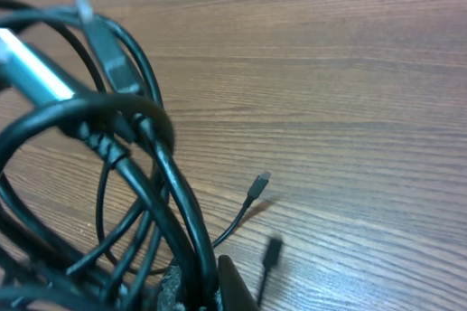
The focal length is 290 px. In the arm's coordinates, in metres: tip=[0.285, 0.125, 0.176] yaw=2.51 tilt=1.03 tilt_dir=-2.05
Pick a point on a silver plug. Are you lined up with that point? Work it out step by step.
Silver plug: pixel (29, 67)
Spot straight below the gripper: (211, 269)
Gap right in the picture ≈ -0.053 m
Gap up in the picture ≈ 0.058 m
Picture right, in the arm's axes = (cos(yaw), sin(yaw)) = (cos(2.51), sin(2.51)) = (-0.807, 0.590)
Picture up, in the arm's axes = (-sin(yaw), cos(yaw)) = (-0.590, -0.807)
Move = gap right · picture right + gap up · picture up = -0.053 · (-0.807, 0.590) + 0.058 · (-0.590, -0.807) = (0.009, -0.078) m
Goal = tip + move = (0.285, 0.125) + (0.009, -0.078) = (0.294, 0.047) m
Distance to move = √(0.009² + (-0.078)²) = 0.079 m
Lined up (within 0.02 m)? 0.079 ≥ 0.02, so no
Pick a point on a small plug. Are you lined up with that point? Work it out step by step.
Small plug: pixel (262, 181)
Spot straight below the gripper: (211, 269)
Gap right in the picture ≈ 0.009 m
Gap up in the picture ≈ 0.133 m
Picture right, in the arm's axes = (cos(yaw), sin(yaw)) = (cos(2.51), sin(2.51)) = (-0.807, 0.590)
Picture up, in the arm's axes = (-sin(yaw), cos(yaw)) = (-0.590, -0.807)
Move = gap right · picture right + gap up · picture up = 0.009 · (-0.807, 0.590) + 0.133 · (-0.590, -0.807) = (-0.086, -0.102) m
Goal = tip + move = (0.285, 0.125) + (-0.086, -0.102) = (0.199, 0.023) m
Distance to move = √((-0.086)² + (-0.102)²) = 0.133 m
Lined up (within 0.02 m)? 0.133 ≥ 0.02, so no
